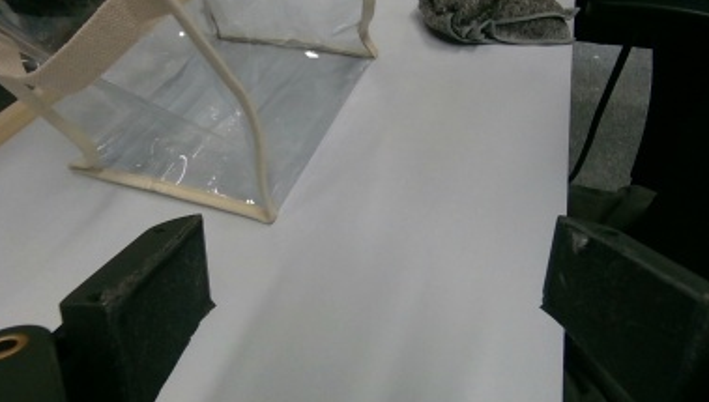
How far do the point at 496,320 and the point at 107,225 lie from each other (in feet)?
0.963

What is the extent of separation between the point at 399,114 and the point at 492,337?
0.717 feet

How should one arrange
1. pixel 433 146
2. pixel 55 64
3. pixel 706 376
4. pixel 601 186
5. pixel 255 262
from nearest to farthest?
1. pixel 706 376
2. pixel 55 64
3. pixel 255 262
4. pixel 433 146
5. pixel 601 186

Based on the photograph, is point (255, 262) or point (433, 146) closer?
point (255, 262)

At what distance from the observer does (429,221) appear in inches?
11.95

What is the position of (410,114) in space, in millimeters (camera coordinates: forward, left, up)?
(384, -52, 80)

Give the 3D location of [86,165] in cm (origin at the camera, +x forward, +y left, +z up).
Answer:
(34.5, 23.4, 3.1)

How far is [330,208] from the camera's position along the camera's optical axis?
31.5 cm

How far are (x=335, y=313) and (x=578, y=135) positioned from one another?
1285 millimetres

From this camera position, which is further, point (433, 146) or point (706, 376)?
point (433, 146)

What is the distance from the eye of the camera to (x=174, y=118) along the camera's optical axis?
39.5 cm

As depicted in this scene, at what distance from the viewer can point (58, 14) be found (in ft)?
0.735

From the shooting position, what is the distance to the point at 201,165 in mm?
352

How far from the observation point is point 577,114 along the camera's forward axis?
135.6cm

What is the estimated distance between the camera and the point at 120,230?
0.308m

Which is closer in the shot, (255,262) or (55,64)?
(55,64)

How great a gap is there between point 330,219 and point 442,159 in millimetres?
110

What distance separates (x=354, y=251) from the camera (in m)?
0.289

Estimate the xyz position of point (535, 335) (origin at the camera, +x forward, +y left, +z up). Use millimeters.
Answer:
(245, -109, -81)

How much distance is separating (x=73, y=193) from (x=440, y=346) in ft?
1.043

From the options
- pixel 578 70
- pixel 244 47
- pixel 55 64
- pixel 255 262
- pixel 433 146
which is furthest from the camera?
pixel 578 70

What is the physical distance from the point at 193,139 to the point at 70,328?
34.4 centimetres

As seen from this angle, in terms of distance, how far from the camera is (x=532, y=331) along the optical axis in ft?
0.809
